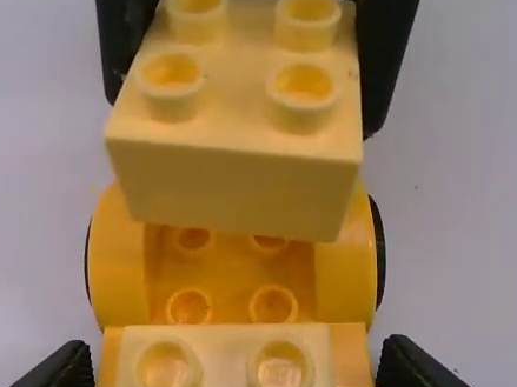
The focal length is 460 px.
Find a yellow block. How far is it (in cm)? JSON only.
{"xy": [234, 125], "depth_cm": 5.9}
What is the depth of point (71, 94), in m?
0.158
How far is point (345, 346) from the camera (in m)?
0.080
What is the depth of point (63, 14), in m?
0.185
